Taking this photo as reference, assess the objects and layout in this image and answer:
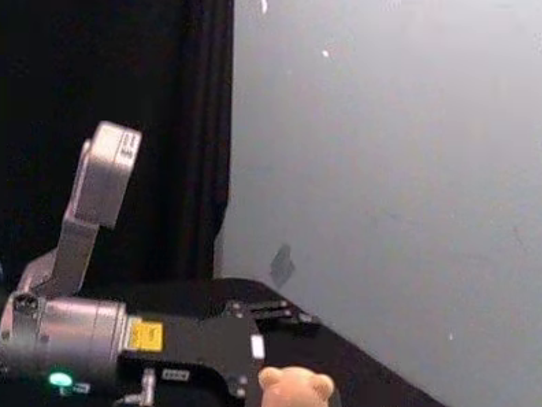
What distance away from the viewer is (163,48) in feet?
3.063

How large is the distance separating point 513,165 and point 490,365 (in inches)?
7.88

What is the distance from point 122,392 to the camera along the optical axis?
34.9 cm

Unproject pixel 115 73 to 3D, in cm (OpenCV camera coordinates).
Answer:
(-25.8, -21.5, 90.3)

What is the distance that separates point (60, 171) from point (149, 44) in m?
0.261

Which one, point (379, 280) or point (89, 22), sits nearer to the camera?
point (379, 280)

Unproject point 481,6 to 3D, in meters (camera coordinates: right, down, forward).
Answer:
(0.208, -0.195, 0.542)

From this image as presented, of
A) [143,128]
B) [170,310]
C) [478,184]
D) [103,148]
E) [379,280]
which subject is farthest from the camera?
[143,128]

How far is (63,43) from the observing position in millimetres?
858

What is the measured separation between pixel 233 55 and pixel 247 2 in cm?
9.2

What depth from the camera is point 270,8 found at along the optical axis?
86.4cm

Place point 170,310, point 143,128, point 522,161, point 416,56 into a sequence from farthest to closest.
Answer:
1. point 143,128
2. point 170,310
3. point 416,56
4. point 522,161

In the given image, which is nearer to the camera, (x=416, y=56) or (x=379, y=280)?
(x=416, y=56)

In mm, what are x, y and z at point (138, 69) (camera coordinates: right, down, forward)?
(-223, -226, 920)

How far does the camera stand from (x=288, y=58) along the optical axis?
82.6cm

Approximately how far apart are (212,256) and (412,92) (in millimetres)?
543

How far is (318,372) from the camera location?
2.032 feet

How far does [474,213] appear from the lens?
0.550 metres

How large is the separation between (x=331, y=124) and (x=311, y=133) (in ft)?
0.155

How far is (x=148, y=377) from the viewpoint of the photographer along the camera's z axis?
341 millimetres

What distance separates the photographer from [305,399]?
0.447 feet

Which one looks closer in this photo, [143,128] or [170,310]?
[170,310]

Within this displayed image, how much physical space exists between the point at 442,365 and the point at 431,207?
174mm
